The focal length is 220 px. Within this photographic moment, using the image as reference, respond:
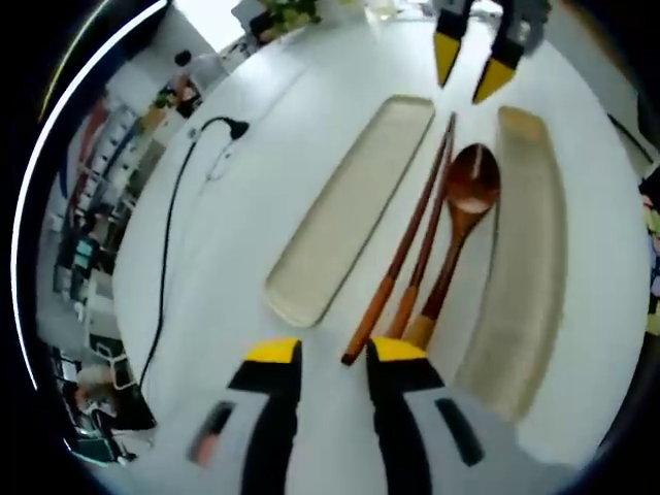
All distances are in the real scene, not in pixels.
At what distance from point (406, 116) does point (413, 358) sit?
0.668ft

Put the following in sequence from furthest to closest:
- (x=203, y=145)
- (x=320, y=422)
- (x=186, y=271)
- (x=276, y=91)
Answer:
1. (x=203, y=145)
2. (x=276, y=91)
3. (x=186, y=271)
4. (x=320, y=422)

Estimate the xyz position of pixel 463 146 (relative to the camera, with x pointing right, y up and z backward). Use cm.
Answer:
(10.7, 8.1, -14.5)

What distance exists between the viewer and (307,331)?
14.2cm

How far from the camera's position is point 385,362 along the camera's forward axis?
0.256ft

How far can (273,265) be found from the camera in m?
0.173

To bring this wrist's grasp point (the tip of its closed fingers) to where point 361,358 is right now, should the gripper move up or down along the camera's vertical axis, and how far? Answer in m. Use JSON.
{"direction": "down", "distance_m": 0.022}

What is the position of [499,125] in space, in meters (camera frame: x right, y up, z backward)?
(0.155, 0.112, -0.137)

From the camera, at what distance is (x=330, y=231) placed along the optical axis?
163 mm

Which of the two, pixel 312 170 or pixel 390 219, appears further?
pixel 312 170

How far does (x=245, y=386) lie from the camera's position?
6.3 cm

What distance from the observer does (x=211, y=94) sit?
0.594m

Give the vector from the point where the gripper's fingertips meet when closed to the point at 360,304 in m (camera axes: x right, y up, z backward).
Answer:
(0.018, 0.011, -0.012)

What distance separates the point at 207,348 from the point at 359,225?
0.622ft

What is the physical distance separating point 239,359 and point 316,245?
0.395ft

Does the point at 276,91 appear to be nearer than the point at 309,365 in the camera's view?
No

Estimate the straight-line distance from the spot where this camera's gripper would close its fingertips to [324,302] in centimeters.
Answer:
2.4

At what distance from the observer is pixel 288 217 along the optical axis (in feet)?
0.608

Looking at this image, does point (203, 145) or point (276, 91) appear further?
point (203, 145)

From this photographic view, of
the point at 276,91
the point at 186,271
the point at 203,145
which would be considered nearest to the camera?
the point at 186,271

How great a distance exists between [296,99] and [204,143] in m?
0.235

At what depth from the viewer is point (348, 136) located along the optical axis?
19.5 cm

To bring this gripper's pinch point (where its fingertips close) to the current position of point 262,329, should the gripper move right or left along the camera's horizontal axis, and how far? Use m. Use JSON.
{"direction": "left", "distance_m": 0.057}

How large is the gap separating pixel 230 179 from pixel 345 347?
0.241 metres

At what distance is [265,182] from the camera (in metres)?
0.216

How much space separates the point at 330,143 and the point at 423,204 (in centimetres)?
11.5

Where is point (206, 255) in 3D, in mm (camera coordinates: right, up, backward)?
(-148, -13, -216)
